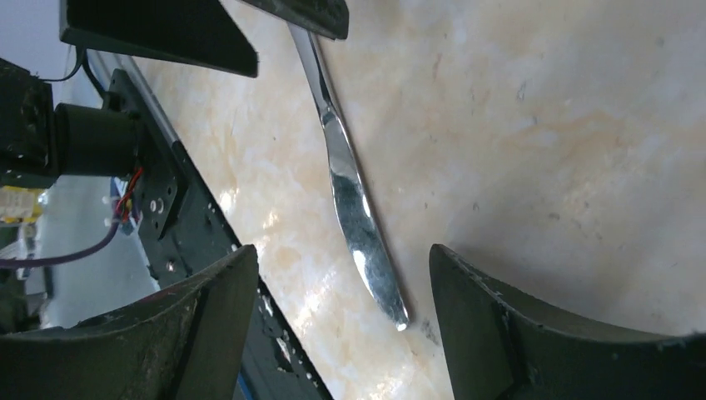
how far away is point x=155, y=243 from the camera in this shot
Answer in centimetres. Around 33.2 cm.
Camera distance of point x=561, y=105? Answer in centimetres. I'd say 12.5 cm.
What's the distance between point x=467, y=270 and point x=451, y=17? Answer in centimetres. Around 10.6 cm, point to point.
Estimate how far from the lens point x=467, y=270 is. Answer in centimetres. Somewhere near 11.1 cm.
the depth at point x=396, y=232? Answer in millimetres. Looks like 171 mm.
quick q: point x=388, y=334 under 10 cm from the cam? no
